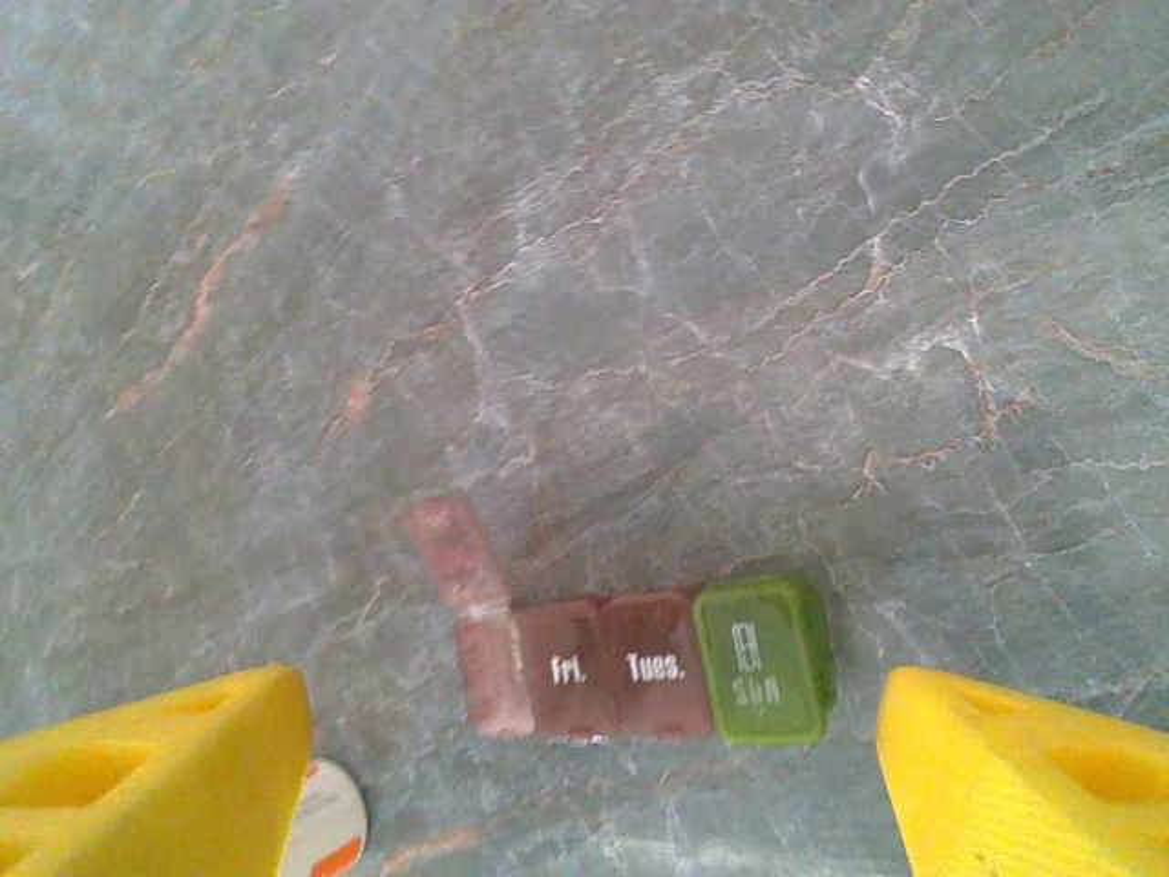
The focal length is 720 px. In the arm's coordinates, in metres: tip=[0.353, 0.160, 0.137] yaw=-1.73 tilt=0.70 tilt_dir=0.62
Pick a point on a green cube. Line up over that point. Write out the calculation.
Green cube: pixel (760, 625)
Where the gripper would land: (805, 574)
Gap right in the image ~ -0.008 m
Gap up in the image ~ -0.011 m
Image right, in the arm's axes = (cos(yaw), sin(yaw)) = (cos(-1.73), sin(-1.73)) = (-0.159, -0.987)
Image up, in the arm's axes = (-sin(yaw), cos(yaw)) = (0.987, -0.159)
Move = gap right * image right + gap up * image up = -0.008 * (-0.159, -0.987) + (-0.011) * (0.987, -0.159) = (-0.010, 0.010) m
Target = tip + move = (0.353, 0.160) + (-0.010, 0.010) = (0.343, 0.170) m
Distance to move = sqrt((-0.010)**2 + 0.010**2) = 0.014 m
Already lined up (within 0.02 m)? 0.014 < 0.02, so yes
